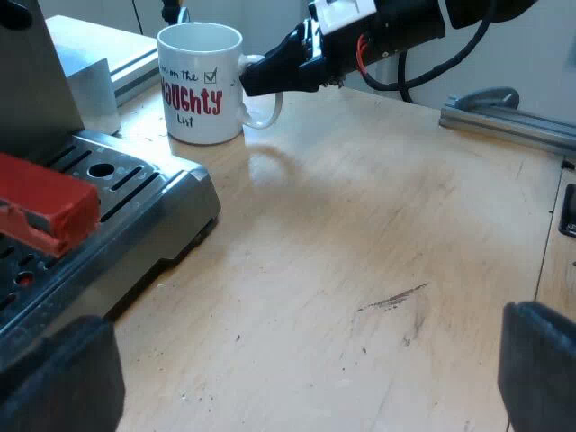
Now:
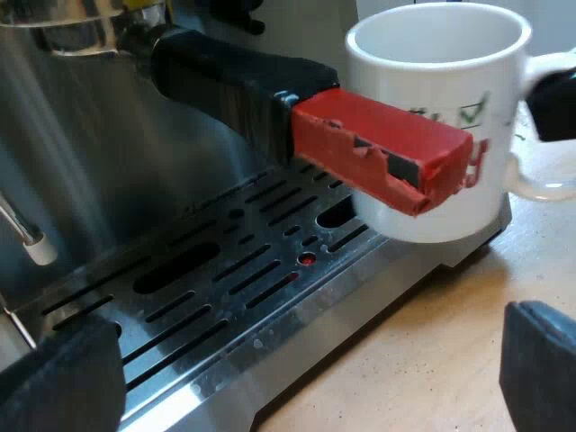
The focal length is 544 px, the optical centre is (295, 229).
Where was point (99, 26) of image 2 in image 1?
out of view
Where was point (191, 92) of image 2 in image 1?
out of view
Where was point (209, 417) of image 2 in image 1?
out of view
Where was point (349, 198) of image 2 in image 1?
hidden
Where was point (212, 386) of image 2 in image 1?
out of view
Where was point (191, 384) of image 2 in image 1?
out of view
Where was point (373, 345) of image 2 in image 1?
hidden
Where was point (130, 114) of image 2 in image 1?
out of view
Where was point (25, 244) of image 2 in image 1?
out of view
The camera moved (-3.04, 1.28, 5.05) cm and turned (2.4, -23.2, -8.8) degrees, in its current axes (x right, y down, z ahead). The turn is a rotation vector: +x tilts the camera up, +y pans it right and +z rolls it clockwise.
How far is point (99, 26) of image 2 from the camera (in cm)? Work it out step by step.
In image 1: out of view, so can't triangulate
Estimated depth ≈ 20.3 cm
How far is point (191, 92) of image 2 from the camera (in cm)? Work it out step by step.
In image 1: out of view, so can't triangulate
Estimated depth ≈ 18.5 cm
